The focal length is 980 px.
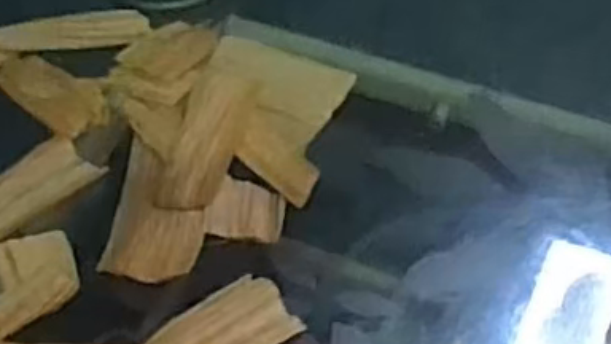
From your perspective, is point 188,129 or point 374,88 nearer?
point 188,129

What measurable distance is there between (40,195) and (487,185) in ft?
0.626

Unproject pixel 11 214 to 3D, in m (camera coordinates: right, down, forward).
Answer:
(-0.124, 0.018, 0.410)

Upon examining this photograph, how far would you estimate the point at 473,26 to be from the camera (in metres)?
0.643

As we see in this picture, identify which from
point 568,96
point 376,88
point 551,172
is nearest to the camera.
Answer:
point 551,172

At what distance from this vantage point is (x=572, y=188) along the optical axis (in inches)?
16.51

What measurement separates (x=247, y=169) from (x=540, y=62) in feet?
0.954

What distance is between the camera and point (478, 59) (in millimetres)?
651

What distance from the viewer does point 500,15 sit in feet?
2.073

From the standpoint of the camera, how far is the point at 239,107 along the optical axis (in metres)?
0.437

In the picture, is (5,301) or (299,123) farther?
(299,123)

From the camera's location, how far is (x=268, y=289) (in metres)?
0.387

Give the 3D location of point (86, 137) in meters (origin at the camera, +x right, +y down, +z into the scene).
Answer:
(-0.097, -0.015, 0.436)

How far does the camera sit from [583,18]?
61.0 centimetres

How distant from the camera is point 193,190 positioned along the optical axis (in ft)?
1.359

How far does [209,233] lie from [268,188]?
0.032 metres

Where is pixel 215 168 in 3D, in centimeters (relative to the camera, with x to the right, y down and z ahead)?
(-3.9, -0.2, 42.1)

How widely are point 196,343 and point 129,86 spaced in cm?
13.6

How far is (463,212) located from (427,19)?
0.262 metres

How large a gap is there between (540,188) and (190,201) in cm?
14.8

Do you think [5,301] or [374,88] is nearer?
[5,301]

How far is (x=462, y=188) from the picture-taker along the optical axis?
422mm

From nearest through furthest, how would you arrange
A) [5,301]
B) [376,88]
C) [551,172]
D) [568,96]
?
[5,301] → [551,172] → [376,88] → [568,96]
